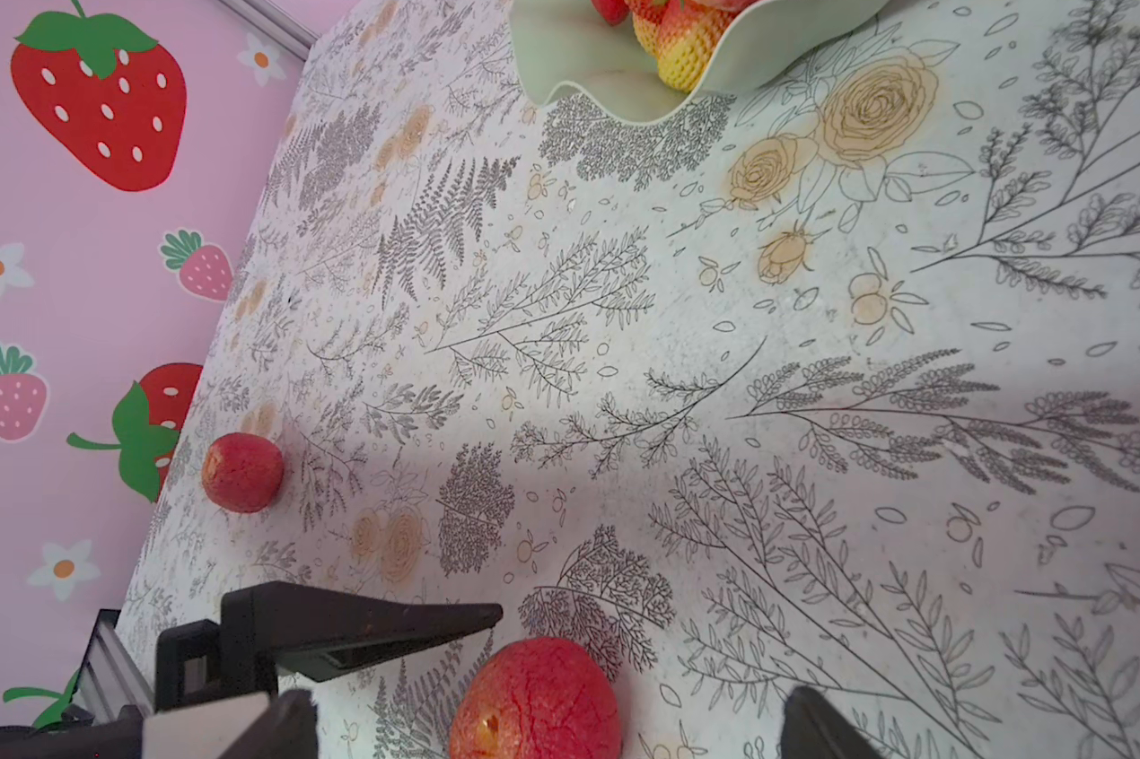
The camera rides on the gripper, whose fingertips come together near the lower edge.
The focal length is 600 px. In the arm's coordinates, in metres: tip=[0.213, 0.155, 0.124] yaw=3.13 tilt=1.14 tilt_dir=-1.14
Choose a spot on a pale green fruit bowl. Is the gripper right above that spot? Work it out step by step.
Pale green fruit bowl: at (579, 53)
Spot straight below the gripper: (818, 723)
Error right in the image: about -0.032 m
Error up in the image: about 0.247 m
Image right, in the arm's axes = (cos(yaw), sin(yaw)) = (cos(3.13), sin(3.13)) = (-1.000, 0.012)
Image up, in the arm's axes = (-sin(yaw), cos(yaw)) = (-0.012, -1.000)
Move = error right * image right + error up * image up = -0.032 * (-1.000, 0.012) + 0.247 * (-0.012, -1.000) = (0.029, -0.247) m
New position = tip + move = (0.213, 0.155) + (0.029, -0.247) = (0.242, -0.092) m
Distance to move = sqrt(0.029^2 + (-0.247)^2) = 0.249 m
Lined up (within 0.02 m)? 0.249 >= 0.02, so no
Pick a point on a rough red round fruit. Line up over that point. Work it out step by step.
Rough red round fruit: at (537, 737)
Spot straight below the gripper: (818, 723)
Error right in the image: about -0.068 m
Error up in the image: about -0.003 m
Image right, in the arm's axes = (cos(yaw), sin(yaw)) = (cos(3.13), sin(3.13)) = (-1.000, 0.012)
Image up, in the arm's axes = (-sin(yaw), cos(yaw)) = (-0.012, -1.000)
Move = error right * image right + error up * image up = -0.068 * (-1.000, 0.012) + (-0.003) * (-0.012, -1.000) = (0.068, 0.002) m
New position = tip + move = (0.213, 0.155) + (0.068, 0.002) = (0.281, 0.157) m
Distance to move = sqrt(0.068^2 + 0.002^2) = 0.068 m
Already lined up (within 0.02 m)? 0.068 >= 0.02, so no
